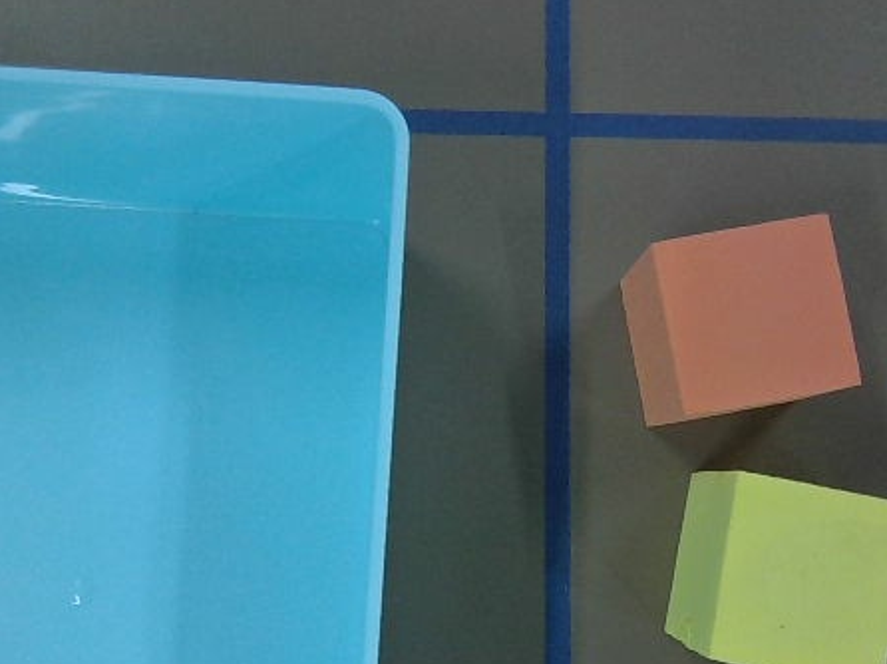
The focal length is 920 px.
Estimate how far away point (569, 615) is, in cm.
36.3
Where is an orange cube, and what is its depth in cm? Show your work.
Location: (738, 321)
Opposite edges: (632, 338), (843, 299)
Span in the image = sqrt((843 - 632)^2 + (338 - 299)^2) = 215 px
Real span: about 7.7 cm
Distance from the camera = focal length * real span / span in the image = 920 * 7.7 / 215 = 32.9 cm
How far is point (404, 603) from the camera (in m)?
0.360
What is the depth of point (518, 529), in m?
0.363
